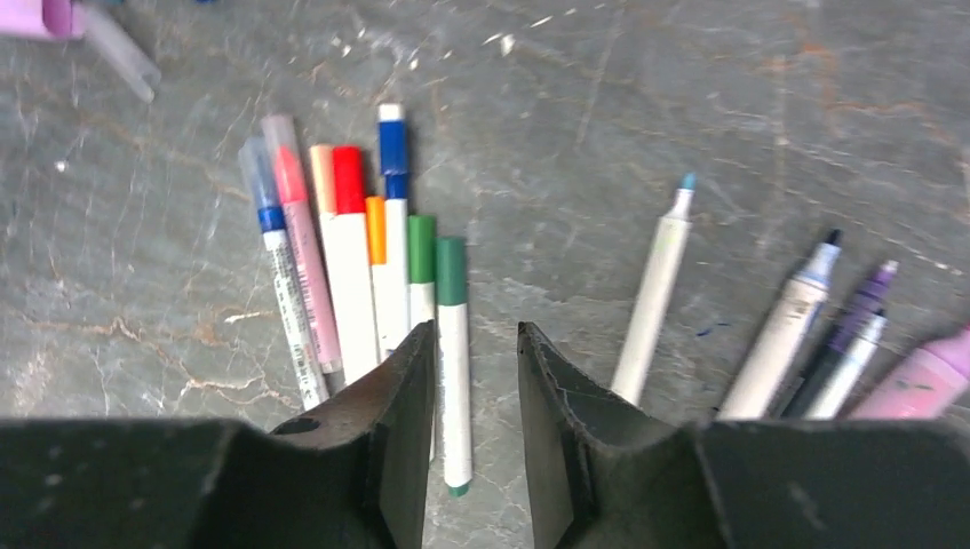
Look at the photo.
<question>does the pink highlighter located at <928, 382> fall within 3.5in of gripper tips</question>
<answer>No.</answer>
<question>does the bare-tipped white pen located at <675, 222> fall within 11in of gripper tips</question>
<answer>Yes.</answer>
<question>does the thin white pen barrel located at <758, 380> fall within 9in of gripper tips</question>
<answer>Yes.</answer>
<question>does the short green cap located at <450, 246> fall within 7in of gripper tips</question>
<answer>Yes.</answer>
